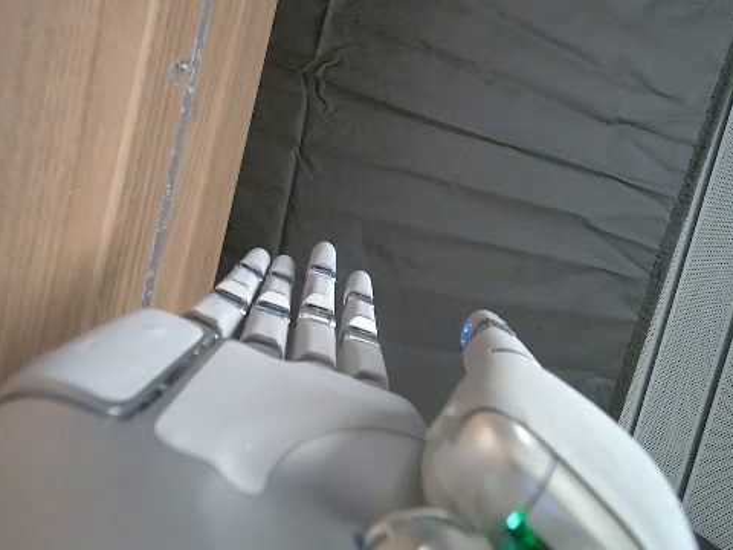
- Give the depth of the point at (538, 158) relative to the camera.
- 66.0 cm
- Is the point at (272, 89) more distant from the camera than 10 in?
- Yes
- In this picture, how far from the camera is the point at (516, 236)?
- 66.8 cm
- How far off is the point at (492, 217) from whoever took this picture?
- 65.5 cm
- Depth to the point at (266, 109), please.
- 56.3 cm
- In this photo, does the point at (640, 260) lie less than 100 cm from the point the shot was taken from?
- Yes
